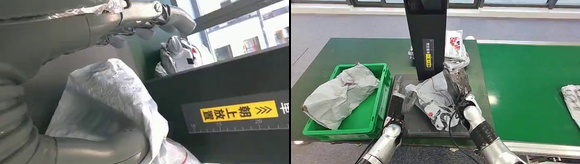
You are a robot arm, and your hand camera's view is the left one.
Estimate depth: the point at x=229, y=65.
239 millimetres
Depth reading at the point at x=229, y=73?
241 millimetres
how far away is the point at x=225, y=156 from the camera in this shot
271 millimetres
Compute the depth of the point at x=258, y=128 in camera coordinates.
237 millimetres
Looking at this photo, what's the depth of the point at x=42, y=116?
206 millimetres
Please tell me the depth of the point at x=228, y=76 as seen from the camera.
243 millimetres
